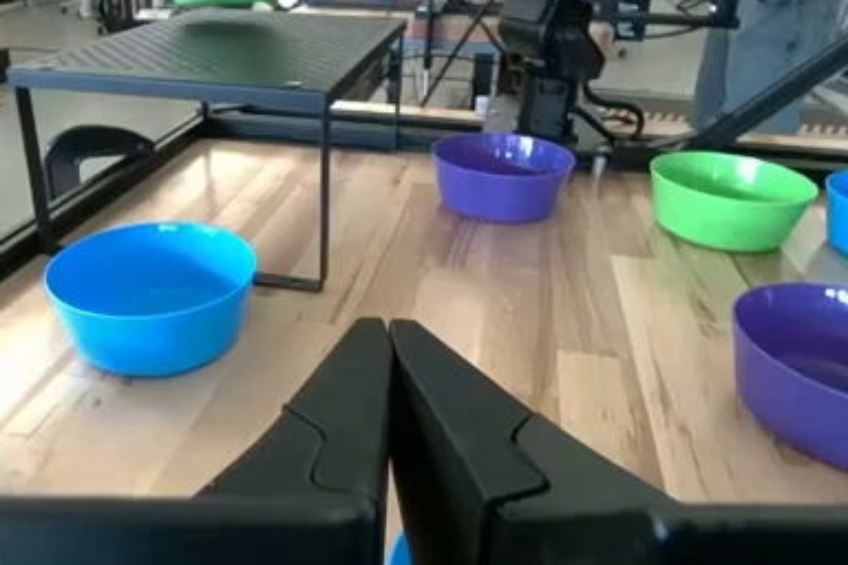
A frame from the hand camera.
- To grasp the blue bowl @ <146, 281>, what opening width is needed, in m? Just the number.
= 0.106
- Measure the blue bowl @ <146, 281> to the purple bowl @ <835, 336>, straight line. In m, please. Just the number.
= 0.406
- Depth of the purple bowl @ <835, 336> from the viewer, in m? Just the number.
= 0.395
